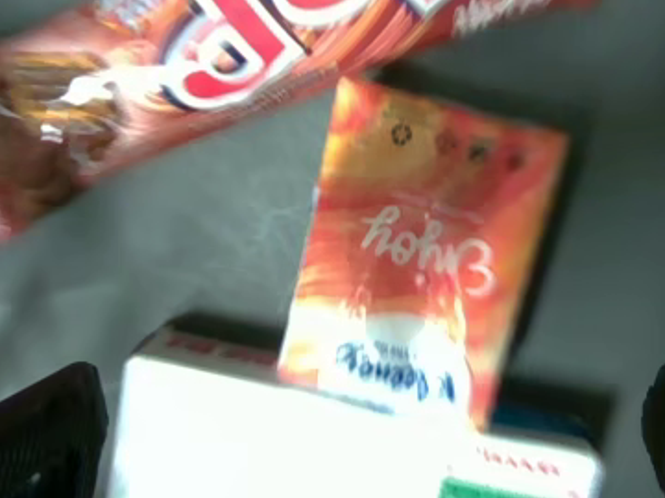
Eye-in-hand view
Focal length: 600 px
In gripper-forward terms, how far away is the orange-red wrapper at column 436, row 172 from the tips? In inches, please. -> 1.9
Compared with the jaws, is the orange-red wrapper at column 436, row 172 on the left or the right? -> right
